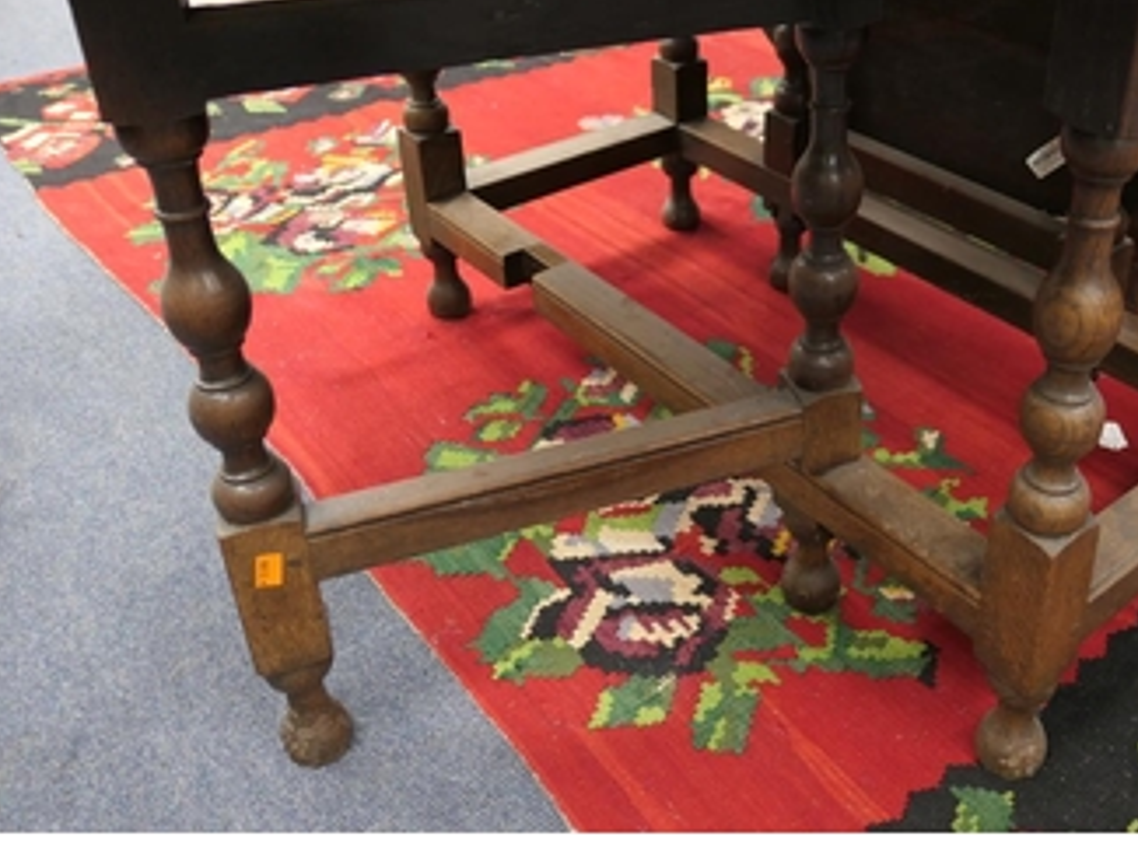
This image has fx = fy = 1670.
How far does the camera sit from the turned table leg at x=243, y=446 in metres? No need to be exact. 1.4 metres.
what is distance of pixel x=943, y=747 to the camera
(in metres) No need to be exact. 1.5 metres.
How far back from the lens is the wooden table leg at x=1052, y=474 in metres? No need to be exact. 1.3 metres.
Is pixel x=85, y=421 more distant from the camera than 3 metres? No.
For this image, determine the depth of pixel x=1136, y=775. (in metres) No need to be exact. 1.5 metres.
